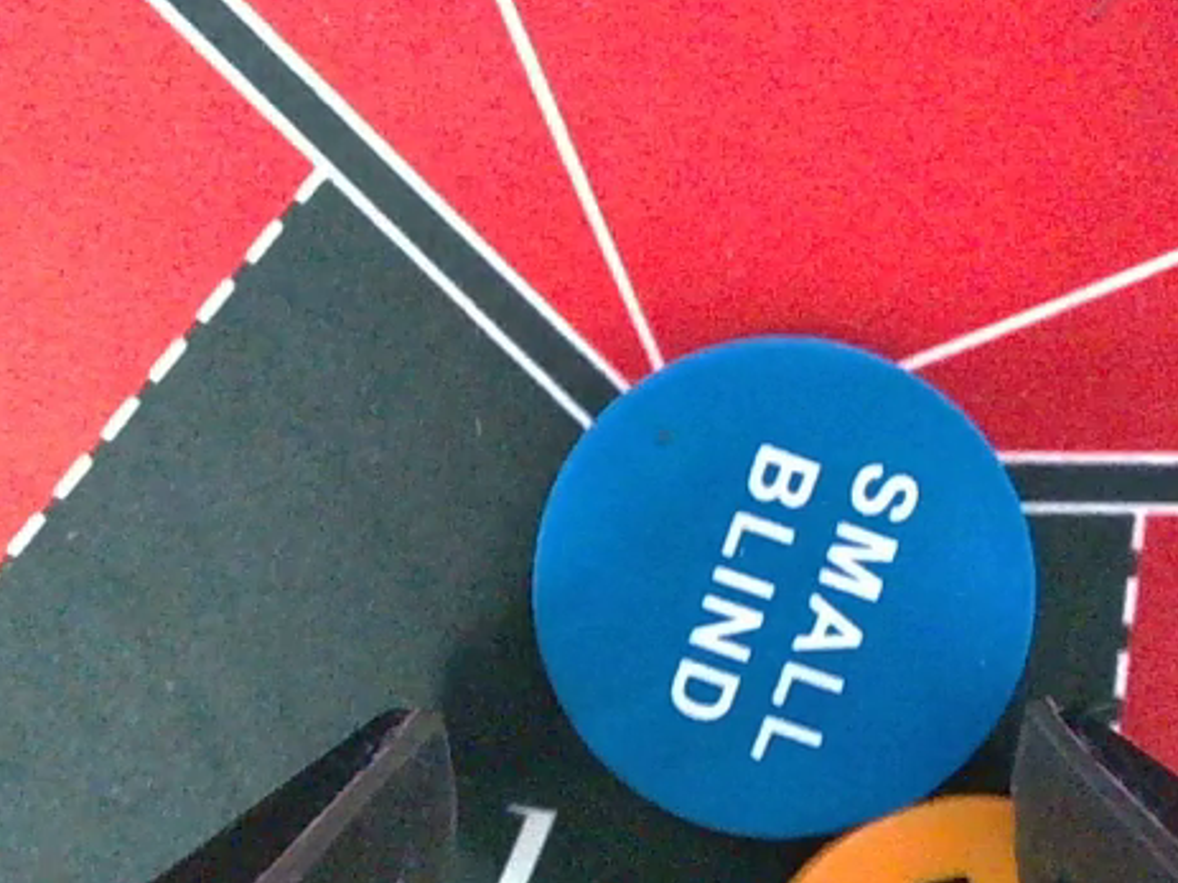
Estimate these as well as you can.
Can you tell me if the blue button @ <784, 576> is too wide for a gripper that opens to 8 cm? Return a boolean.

false

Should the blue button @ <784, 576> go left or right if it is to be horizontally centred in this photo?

left

